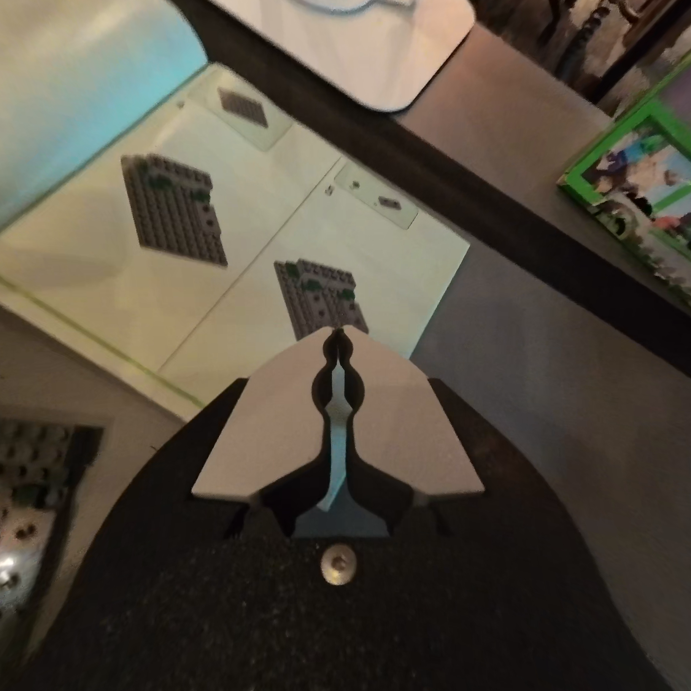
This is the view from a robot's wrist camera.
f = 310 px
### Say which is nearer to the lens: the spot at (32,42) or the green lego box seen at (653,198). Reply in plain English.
Out of the spot at (32,42) and the green lego box seen at (653,198), closest to the camera is the spot at (32,42).

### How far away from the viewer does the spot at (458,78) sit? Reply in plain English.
Relative to the camera, the spot at (458,78) sits at a depth of 243 mm.

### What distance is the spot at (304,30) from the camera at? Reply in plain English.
The spot at (304,30) sits 217 mm from the camera.

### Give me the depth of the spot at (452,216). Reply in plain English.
Seen from the camera, the spot at (452,216) lies at a depth of 206 mm.

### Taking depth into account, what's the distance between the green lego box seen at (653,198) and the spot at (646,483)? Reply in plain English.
The spot at (646,483) lies at a distance from the green lego box seen at (653,198) of about 178 mm.

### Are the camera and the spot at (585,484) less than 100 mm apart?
No

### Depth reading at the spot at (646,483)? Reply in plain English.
Judging by eye, the spot at (646,483) is 184 mm from the camera.

